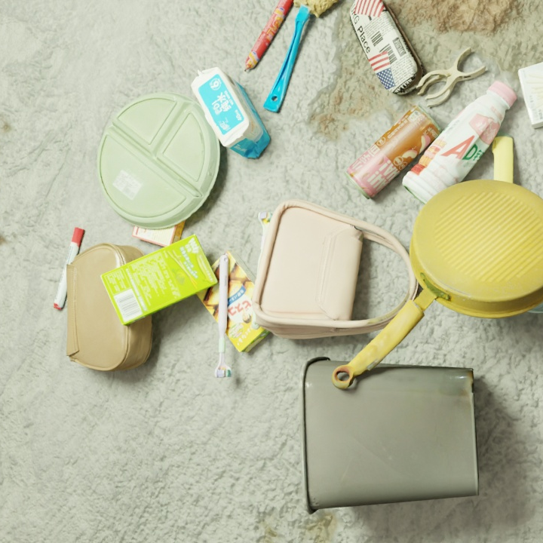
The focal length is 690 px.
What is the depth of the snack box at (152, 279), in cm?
106.1
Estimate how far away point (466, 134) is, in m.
0.952
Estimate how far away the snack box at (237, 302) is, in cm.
108.8
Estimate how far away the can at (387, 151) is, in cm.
101.7
